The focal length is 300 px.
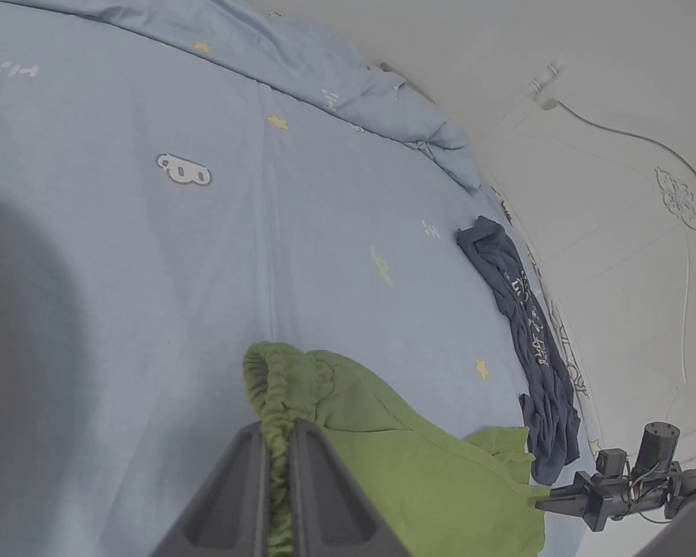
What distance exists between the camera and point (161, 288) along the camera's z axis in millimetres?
173

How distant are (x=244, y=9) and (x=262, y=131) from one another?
291 millimetres

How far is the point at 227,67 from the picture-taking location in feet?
1.244

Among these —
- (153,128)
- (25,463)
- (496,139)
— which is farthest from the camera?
(496,139)

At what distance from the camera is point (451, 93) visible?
1.476 m

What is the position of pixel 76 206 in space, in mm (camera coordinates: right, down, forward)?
(-184, -51, 150)

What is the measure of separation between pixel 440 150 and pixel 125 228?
2.728 ft

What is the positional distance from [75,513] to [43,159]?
241mm

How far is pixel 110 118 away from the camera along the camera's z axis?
199 millimetres

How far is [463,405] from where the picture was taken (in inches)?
13.76

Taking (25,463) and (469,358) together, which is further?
(469,358)

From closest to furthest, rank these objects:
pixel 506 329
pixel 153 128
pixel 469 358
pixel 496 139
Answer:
1. pixel 153 128
2. pixel 469 358
3. pixel 506 329
4. pixel 496 139

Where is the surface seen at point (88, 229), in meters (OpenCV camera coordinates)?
(-0.171, -0.034, 0.151)

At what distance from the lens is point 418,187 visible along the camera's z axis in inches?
23.56

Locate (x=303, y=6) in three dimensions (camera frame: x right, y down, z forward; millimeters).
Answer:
(-130, -1203, 1040)

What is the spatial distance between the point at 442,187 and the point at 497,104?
2.923ft

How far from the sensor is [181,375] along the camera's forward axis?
0.158m

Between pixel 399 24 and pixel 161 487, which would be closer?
pixel 161 487

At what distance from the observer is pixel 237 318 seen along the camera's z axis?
8.01 inches

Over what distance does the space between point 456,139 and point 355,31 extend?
881 mm

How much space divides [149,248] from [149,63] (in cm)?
28.4

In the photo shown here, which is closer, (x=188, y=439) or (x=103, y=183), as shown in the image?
(x=188, y=439)

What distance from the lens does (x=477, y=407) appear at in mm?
370
